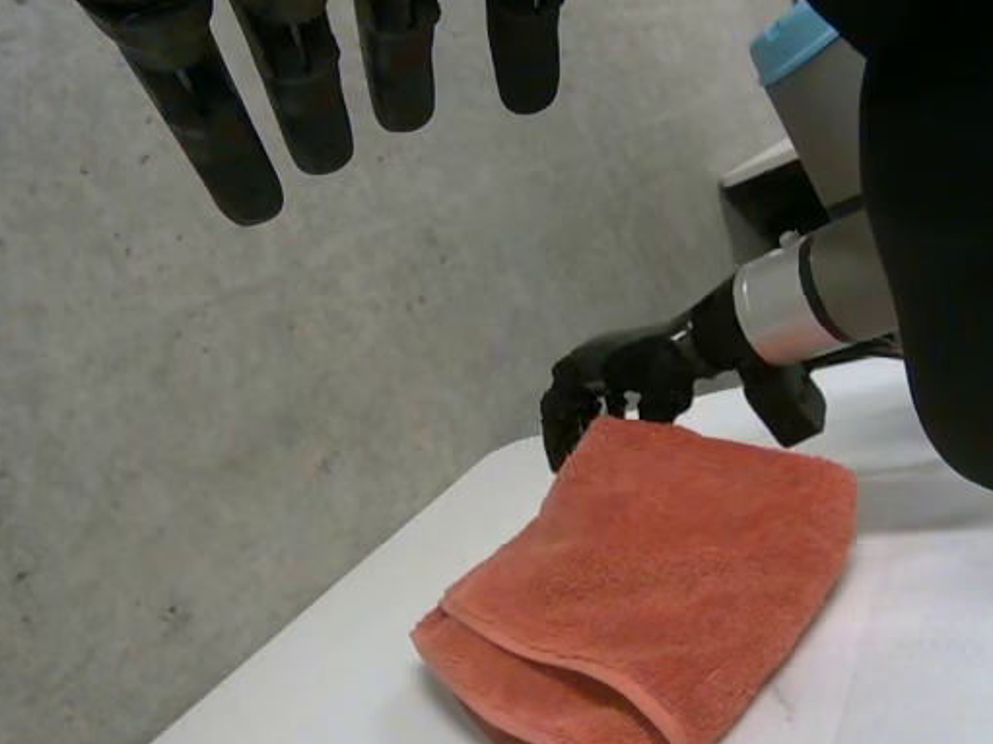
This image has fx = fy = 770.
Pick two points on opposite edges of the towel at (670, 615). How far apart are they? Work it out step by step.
Actual span ≈ 15.2 cm
Opposite edges: (545, 506), (757, 691)
Apparent span = √((757 - 545)² + (691 - 506)²) = 281 px
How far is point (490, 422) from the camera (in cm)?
99.1
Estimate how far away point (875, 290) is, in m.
0.360
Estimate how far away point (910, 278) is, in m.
0.275
